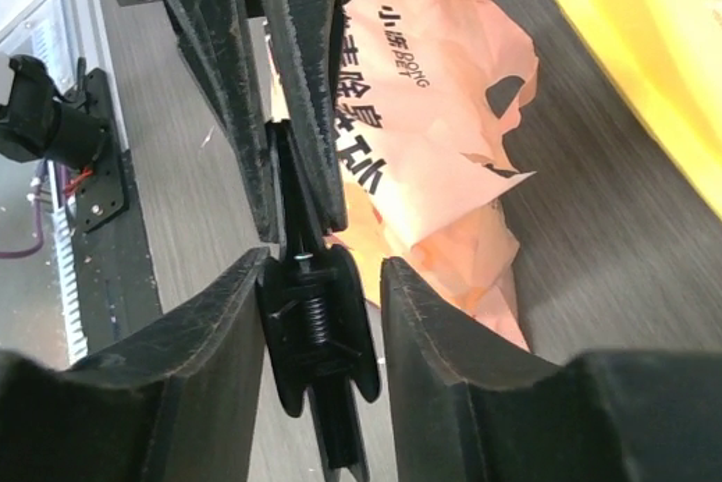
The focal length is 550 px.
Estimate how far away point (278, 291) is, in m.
0.132
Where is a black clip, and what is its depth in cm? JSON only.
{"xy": [312, 305], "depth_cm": 13.3}
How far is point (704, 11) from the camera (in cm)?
23.2
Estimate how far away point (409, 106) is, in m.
0.281
